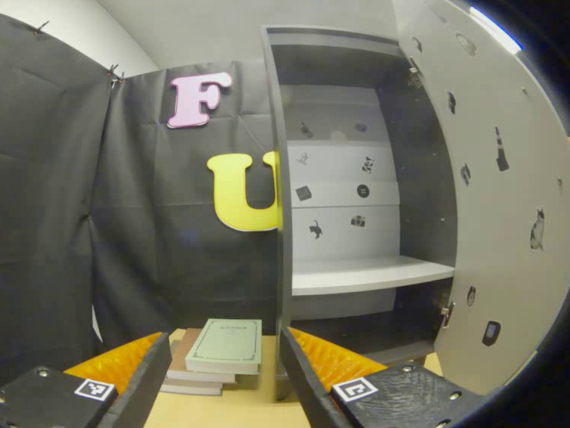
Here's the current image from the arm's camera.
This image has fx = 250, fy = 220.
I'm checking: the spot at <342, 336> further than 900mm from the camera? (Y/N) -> N
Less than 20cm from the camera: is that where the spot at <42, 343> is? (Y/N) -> N
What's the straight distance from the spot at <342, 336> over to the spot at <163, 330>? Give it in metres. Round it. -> ~0.71m
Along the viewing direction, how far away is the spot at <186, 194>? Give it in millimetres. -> ~841mm
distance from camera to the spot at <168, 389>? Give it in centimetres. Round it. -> ~39cm
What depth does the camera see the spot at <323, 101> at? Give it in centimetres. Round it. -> ~75cm
